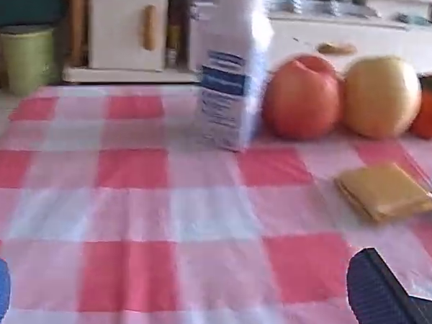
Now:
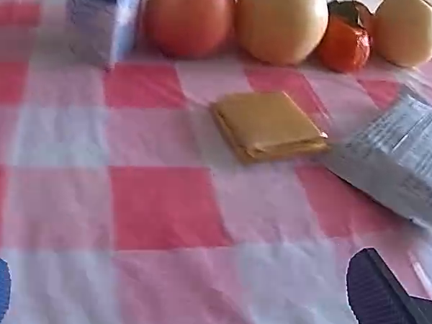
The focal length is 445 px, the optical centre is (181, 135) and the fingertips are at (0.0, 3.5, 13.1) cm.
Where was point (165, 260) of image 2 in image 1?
[322, 308]
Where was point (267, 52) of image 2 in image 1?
[371, 129]
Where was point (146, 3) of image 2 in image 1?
[266, 93]
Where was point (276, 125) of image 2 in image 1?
[391, 191]
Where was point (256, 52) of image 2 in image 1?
[361, 129]
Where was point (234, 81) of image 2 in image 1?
[347, 156]
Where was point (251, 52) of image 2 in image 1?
[356, 130]
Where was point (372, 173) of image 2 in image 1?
out of view
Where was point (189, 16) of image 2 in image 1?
[305, 103]
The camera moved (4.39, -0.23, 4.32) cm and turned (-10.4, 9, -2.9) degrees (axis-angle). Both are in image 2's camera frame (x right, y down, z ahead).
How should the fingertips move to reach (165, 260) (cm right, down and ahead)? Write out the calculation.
In image 1: (322, 308)
Lens distortion: too large to triangulate
Depth ~ 19.7 cm
Right of the camera ~ -0.8 cm
Down from the camera ~ 5.7 cm
Offset = (right, down, depth) - fingertips = (-0.8, 5.7, 19.7) - (0.0, 3.5, 13.1) = (-0.8, 2.2, 6.6) cm
If I closed now, would that point be between the fingertips? no
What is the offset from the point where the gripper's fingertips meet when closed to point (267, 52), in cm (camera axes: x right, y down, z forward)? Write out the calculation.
In image 1: (371, 129)
Lens distortion: too large to triangulate
Depth ~ 34.8 cm
Right of the camera ~ 6.9 cm
Down from the camera ~ -6.6 cm
Offset = (right, down, depth) - fingertips = (6.9, -6.6, 34.8) - (0.0, 3.5, 13.1) = (6.9, -10.1, 21.7) cm
If I closed now, would that point be between the fingertips? no
